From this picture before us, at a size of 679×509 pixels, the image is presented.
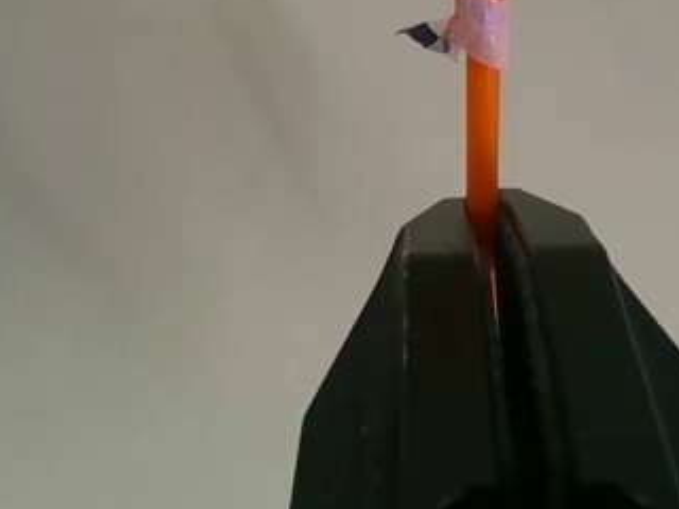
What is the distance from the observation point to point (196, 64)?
14.5 cm

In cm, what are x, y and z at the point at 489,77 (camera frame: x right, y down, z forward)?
(1.7, -2.0, 9.3)

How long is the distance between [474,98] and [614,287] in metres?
0.03

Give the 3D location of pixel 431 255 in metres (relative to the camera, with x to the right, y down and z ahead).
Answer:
(0.009, 0.000, 0.079)

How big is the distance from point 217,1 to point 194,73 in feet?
0.04

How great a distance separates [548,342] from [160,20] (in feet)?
0.34

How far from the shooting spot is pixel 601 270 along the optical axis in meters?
0.07

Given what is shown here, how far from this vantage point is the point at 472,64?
0.09m

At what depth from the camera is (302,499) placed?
6.6 cm

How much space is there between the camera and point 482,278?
0.08 metres

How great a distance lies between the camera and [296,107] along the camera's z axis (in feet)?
0.46

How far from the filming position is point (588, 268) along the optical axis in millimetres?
75

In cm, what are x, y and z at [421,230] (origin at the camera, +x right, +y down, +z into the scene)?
(0.8, -0.3, 8.5)

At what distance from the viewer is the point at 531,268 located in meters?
0.08

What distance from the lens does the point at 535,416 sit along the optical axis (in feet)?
0.22
